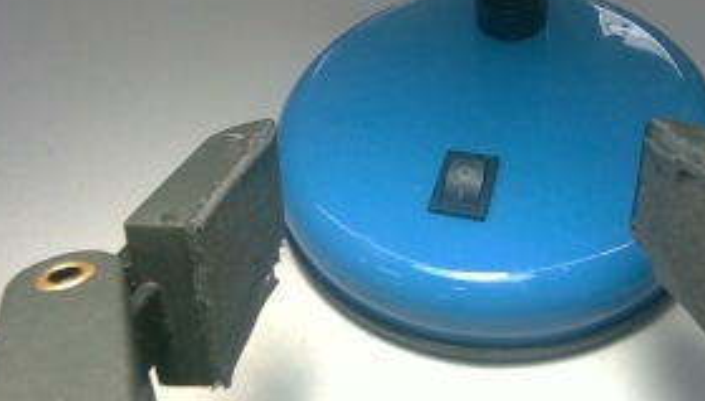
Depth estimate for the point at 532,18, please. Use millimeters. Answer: approx. 169 millimeters
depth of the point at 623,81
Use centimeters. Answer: approx. 15.5 centimeters
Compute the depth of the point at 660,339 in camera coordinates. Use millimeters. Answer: approx. 130 millimeters
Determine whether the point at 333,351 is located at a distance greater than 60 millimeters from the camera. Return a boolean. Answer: true
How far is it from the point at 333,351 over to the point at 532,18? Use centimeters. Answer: approx. 11.9 centimeters
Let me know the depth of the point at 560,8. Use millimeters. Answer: approx. 179 millimeters
